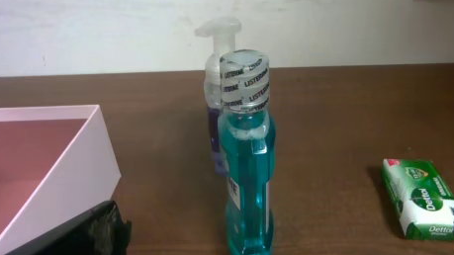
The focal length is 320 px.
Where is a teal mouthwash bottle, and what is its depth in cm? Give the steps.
Position in the image: (245, 122)
Endpoints: (224, 161), (274, 161)
Span in pixels = 274 - 224 = 50 px
Physical span: about 3.4 cm
Distance = focal length * physical span / span in pixels = 320 * 3.4 / 50 = 21.8 cm
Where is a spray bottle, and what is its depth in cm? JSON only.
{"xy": [222, 28], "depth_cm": 58.3}
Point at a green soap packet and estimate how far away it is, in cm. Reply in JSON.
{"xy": [423, 200], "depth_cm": 28.9}
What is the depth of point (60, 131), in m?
0.318
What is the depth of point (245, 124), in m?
0.204
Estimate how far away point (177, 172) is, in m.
0.367
